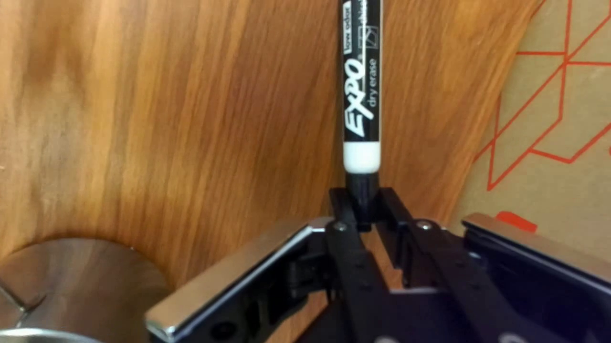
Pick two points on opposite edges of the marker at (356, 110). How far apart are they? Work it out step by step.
Actual span ≈ 1.7 cm
Opposite edges: (342, 110), (380, 110)
Span in pixels = 380 - 342 = 38 px
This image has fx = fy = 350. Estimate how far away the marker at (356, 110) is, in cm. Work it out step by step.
Distance from the camera = focal length * actual span / span in pixels = 350 * 1.7 / 38 = 15.7 cm
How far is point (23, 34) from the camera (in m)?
0.14
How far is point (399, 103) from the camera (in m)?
0.19
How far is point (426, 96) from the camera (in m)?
0.20
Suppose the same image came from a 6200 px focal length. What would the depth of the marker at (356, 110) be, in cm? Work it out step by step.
Distance from the camera = focal length * actual span / span in pixels = 6200 * 1.7 / 38 = 277.4 cm
